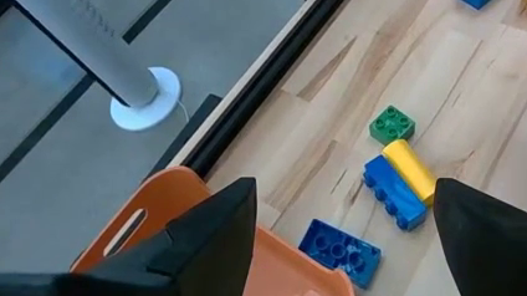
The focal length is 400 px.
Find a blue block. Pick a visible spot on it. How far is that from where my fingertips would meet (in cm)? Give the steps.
Where the fingertips would meet: at (349, 198), depth ≈ 11.0 cm
Blue block: at (338, 251), depth ≈ 34.2 cm
Forward = object depth - fingertip depth = 34.2 - 11.0 = 23.2 cm
Right of the fingertips ≈ 1.3 cm
Down from the fingertips ≈ 8.6 cm
Distance = sqrt(forward^2 + right^2 + down^2) = sqrt(23.2^2 + 1.3^2 + 8.6^2) = 24.8 cm
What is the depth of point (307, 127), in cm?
43.0
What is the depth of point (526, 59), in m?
0.422
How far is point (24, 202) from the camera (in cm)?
151.3
